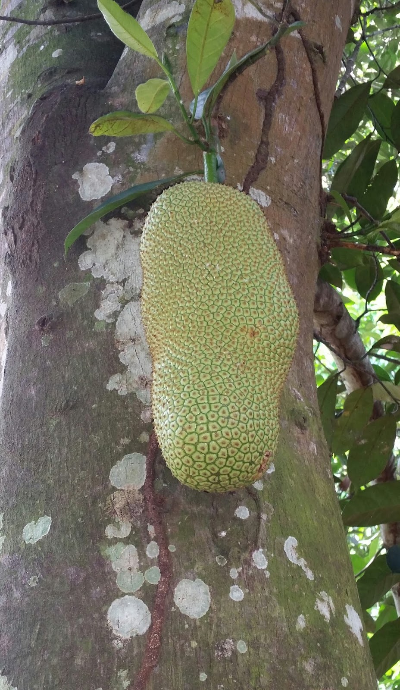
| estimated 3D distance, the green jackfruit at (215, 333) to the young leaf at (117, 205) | 9 in. |
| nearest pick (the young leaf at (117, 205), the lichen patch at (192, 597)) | The lichen patch. |
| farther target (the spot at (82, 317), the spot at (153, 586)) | The spot at (82, 317). |
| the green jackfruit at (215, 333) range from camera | 39 in. |
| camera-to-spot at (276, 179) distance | 49 in. |
